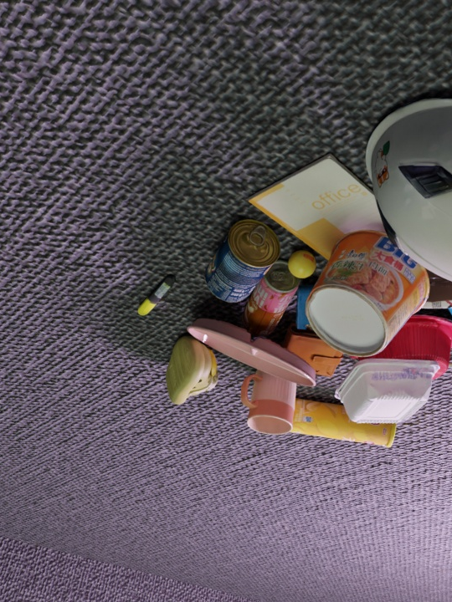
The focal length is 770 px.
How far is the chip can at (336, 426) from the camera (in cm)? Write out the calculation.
Opposite edges: (294, 415), (395, 430)
Actual size across the line of sight ≈ 20.4 cm
Size in pixels = sqrt((395 - 294)^2 + (430 - 415)^2) = 102 px
Depth = focal length * actual size / size in pixels = 770 * 20.4 / 102 = 154.0 cm
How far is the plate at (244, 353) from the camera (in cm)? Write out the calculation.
Opposite edges: (193, 322), (316, 380)
Actual size across the line of sight ≈ 22.4 cm
Size in pixels = sqrt((316 - 193)^2 + (380 - 322)^2) = 136 px
Depth = focal length * actual size / size in pixels = 770 * 22.4 / 136 = 126.8 cm
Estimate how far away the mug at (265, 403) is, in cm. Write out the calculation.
Opposite edges: (266, 373), (266, 433)
Actual size across the line of sight ≈ 11.1 cm
Size in pixels = 433 - 373 = 60 px
Depth = focal length * actual size / size in pixels = 770 * 11.1 / 60 = 142.4 cm
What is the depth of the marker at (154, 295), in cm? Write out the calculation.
Opposite edges: (174, 275), (139, 314)
Actual size across the line of sight ≈ 8.4 cm
Size in pixels = sqrt((174 - 139)^2 + (314 - 275)^2) = 52 px
Depth = focal length * actual size / size in pixels = 770 * 8.4 / 52 = 124.4 cm
